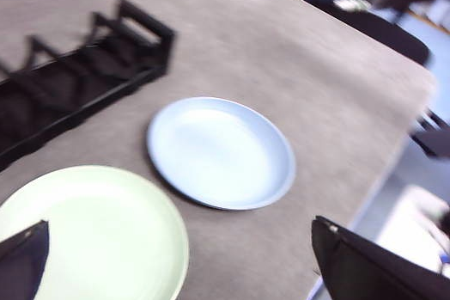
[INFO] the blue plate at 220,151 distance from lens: 55.0 cm
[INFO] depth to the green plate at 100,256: 40.9 cm
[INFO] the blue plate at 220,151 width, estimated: 21.0 cm
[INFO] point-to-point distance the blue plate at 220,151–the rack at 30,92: 25.8 cm
